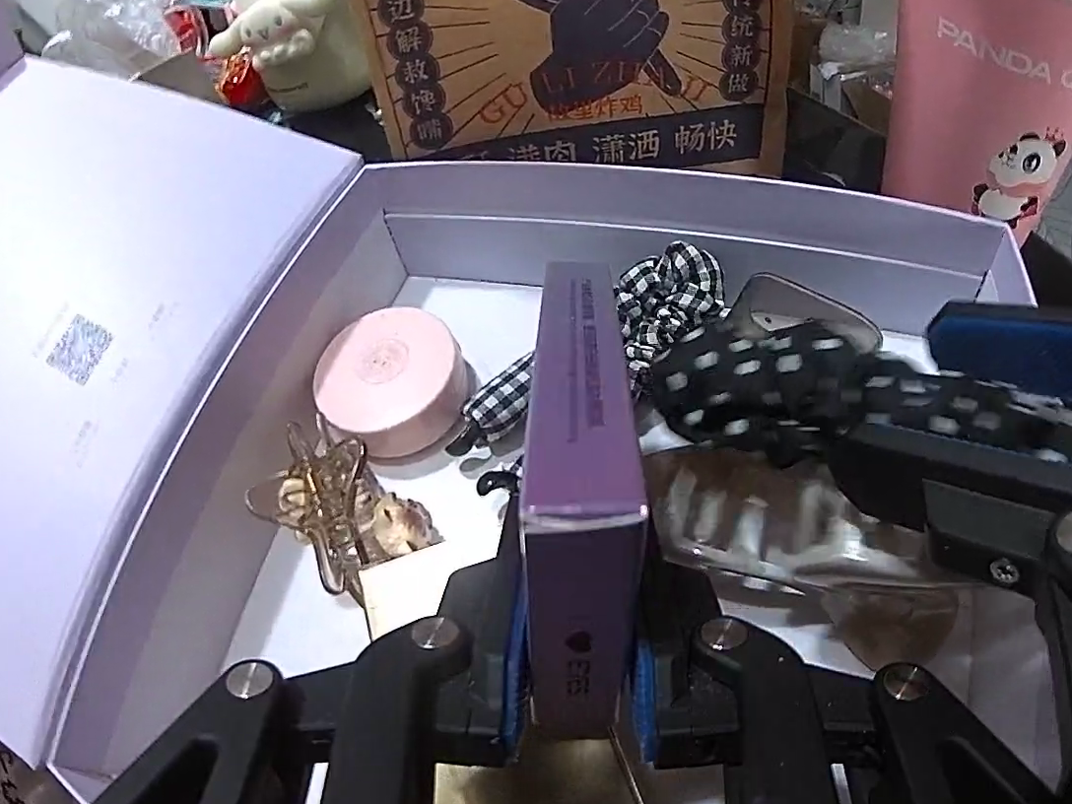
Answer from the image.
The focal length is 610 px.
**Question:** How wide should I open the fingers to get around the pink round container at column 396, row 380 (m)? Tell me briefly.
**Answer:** That'd be about 0.05 meters.

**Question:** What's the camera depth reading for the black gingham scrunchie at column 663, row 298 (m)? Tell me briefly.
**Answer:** Roughly 0.18 meters from the viewpoint.

